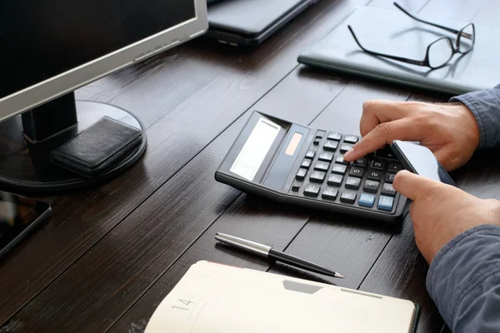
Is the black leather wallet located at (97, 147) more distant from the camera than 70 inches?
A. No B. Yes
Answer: A. No
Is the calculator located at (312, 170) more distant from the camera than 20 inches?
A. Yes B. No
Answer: A. Yes
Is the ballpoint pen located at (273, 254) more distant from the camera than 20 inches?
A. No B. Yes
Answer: B. Yes
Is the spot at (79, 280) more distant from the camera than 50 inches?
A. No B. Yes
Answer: A. No
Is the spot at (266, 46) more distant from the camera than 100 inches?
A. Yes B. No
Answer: B. No
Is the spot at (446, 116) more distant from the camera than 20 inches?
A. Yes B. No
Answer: A. Yes
